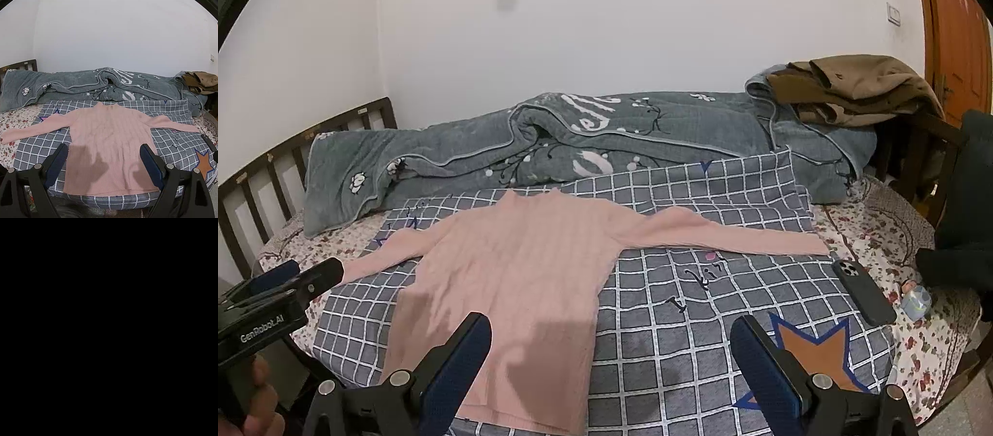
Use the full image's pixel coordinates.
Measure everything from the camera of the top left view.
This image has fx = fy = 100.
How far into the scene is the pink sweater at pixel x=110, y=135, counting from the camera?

0.413 m

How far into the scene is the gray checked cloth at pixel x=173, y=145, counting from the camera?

0.369 m

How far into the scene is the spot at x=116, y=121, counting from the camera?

0.511 m

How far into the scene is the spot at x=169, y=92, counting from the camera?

0.696 m

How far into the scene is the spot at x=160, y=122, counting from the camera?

0.511 m

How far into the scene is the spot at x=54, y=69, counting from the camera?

1.009 m

